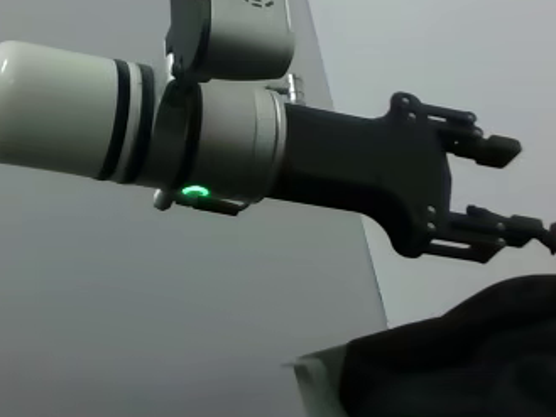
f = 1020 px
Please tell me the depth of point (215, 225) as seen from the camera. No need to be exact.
74 centimetres
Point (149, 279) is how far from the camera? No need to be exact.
71 centimetres
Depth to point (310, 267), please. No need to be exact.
78 centimetres
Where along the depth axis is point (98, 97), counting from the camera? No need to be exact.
40 centimetres
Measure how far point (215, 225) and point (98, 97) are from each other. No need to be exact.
35 centimetres
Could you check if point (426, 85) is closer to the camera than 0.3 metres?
No
